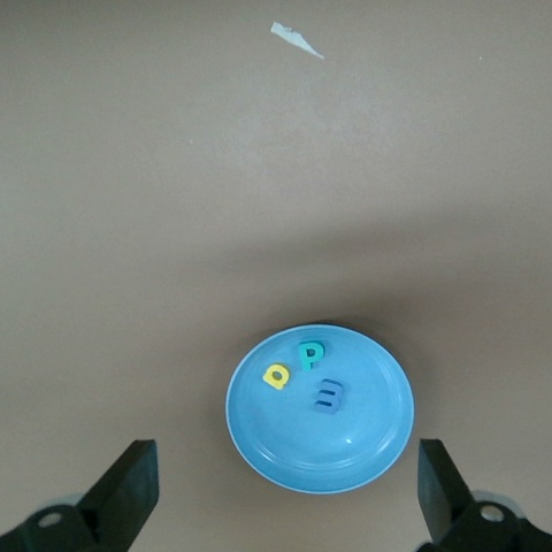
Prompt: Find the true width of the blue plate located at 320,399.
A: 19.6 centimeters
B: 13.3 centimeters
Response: A

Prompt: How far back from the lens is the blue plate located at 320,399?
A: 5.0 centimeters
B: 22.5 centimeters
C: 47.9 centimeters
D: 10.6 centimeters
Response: C

